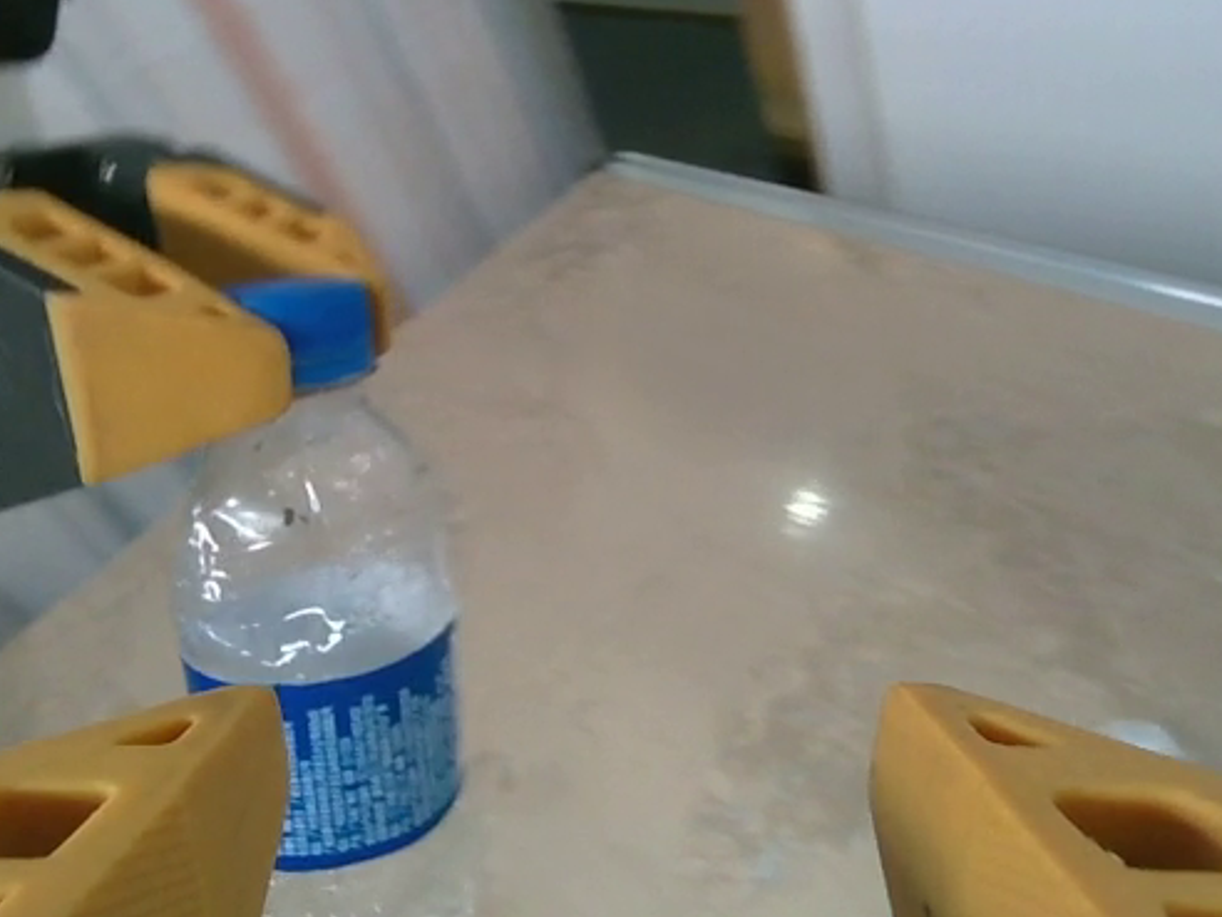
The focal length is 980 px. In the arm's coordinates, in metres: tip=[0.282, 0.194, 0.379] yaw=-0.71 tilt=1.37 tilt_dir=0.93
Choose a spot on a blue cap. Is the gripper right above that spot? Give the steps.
Blue cap: at (321, 314)
Spot straight below the gripper: below the picture
Gap right in the picture ≈ -0.054 m
Gap up in the picture ≈ 0.098 m
Picture right, in the arm's axes = (cos(yaw), sin(yaw)) = (cos(-0.71), sin(-0.71)) = (0.758, -0.652)
Picture up, in the arm's axes = (-sin(yaw), cos(yaw)) = (0.652, 0.758)
Move = gap right × picture right + gap up × picture up = -0.054 × (0.758, -0.652) + 0.098 × (0.652, 0.758) = (0.023, 0.109) m
Target = tip + move = (0.282, 0.194) + (0.023, 0.109) = (0.305, 0.303) m
Distance to move = √(0.023² + 0.109²) = 0.111 m
Lined up (within 0.02 m)? 0.111 ≥ 0.02, so no
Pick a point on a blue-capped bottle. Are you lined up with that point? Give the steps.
Blue-capped bottle: at (311, 580)
Spot straight below the gripper: below the picture
Gap right in the picture ≈ -0.069 m
Gap up in the picture ≈ 0.070 m
Picture right, in the arm's axes = (cos(yaw), sin(yaw)) = (cos(-0.71), sin(-0.71)) = (0.758, -0.652)
Picture up, in the arm's axes = (-sin(yaw), cos(yaw)) = (0.652, 0.758)
Move = gap right × picture right + gap up × picture up = -0.069 × (0.758, -0.652) + 0.070 × (0.652, 0.758) = (-0.007, 0.098) m
Target = tip + move = (0.282, 0.194) + (-0.007, 0.098) = (0.275, 0.292) m
Distance to move = √((-0.007)² + 0.098²) = 0.098 m
Lined up (within 0.02 m)? 0.098 ≥ 0.02, so no
